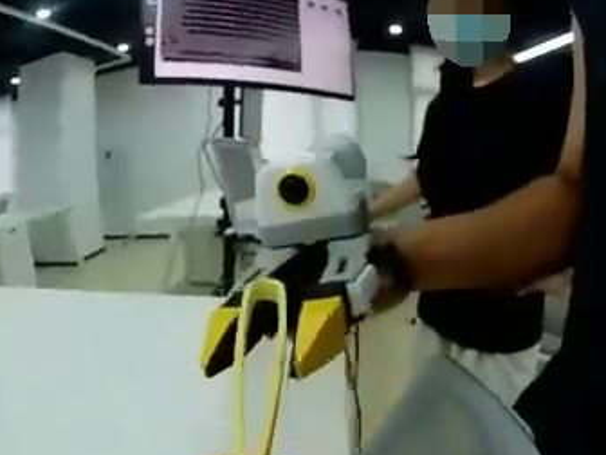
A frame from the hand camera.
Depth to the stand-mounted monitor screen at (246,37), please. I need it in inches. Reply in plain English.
The stand-mounted monitor screen at (246,37) lies at roughly 35.9in from the camera.
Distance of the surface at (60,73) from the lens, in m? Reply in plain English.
From where the picture was taken, the surface at (60,73) is about 3.424m away.
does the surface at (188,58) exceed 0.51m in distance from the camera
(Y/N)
Y.
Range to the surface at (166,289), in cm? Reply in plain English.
From the viewpoint of this photo, the surface at (166,289) is 296.6cm away.
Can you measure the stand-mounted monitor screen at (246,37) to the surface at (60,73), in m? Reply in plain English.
The surface at (60,73) lies at a distance from the stand-mounted monitor screen at (246,37) of about 3.777m.
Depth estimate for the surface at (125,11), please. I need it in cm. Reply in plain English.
Seen from the camera, the surface at (125,11) lies at a depth of 319.6cm.
